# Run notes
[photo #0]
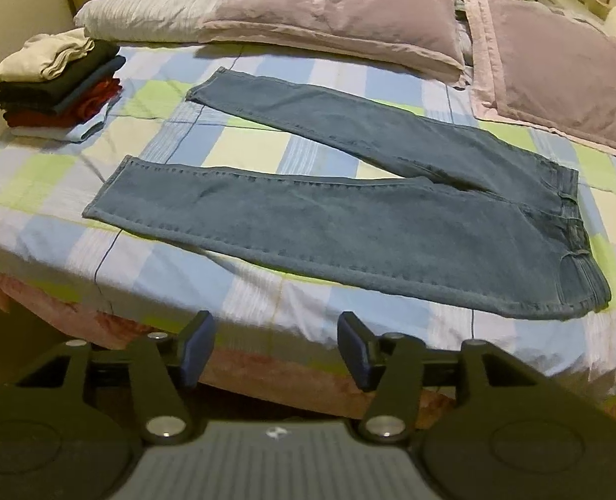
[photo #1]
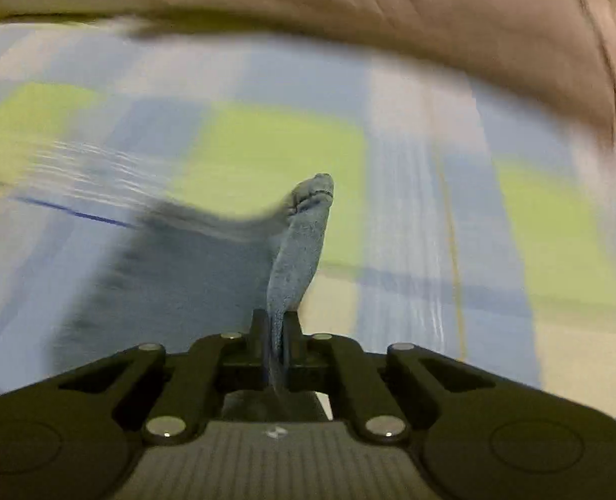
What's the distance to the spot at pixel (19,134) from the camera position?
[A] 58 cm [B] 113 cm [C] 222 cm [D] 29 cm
D
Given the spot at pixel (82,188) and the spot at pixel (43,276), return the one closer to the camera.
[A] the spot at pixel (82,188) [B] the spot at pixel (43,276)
B
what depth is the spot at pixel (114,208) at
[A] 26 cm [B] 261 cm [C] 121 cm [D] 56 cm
A
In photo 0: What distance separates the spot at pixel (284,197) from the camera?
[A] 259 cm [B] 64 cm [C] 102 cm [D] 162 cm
B
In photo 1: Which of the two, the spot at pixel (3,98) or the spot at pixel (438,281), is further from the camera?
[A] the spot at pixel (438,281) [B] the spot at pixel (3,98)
B
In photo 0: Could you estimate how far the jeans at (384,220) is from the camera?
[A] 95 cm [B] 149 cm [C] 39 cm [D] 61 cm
D
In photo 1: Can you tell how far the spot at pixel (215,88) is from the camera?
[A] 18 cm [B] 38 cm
B
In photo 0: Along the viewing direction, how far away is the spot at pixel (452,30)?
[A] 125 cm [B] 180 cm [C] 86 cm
C
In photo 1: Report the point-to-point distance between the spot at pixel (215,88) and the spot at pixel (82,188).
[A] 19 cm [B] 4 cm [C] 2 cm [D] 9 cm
A
